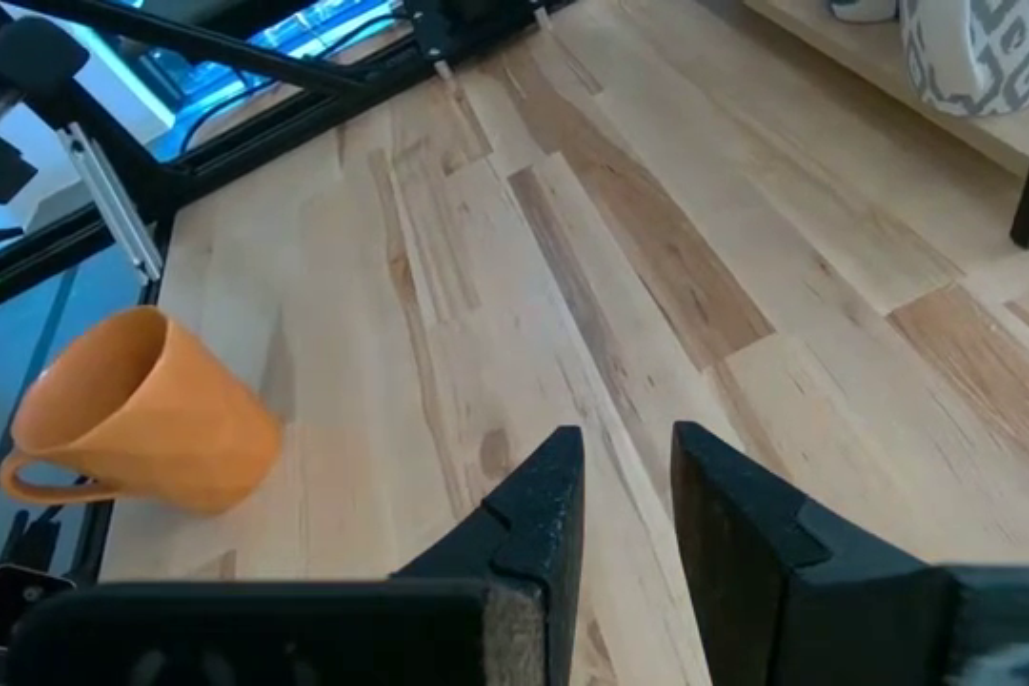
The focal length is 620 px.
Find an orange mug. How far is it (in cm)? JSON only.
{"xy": [140, 416], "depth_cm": 28.8}
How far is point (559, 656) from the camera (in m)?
0.073
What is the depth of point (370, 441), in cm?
35.0
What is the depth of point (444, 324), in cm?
38.8
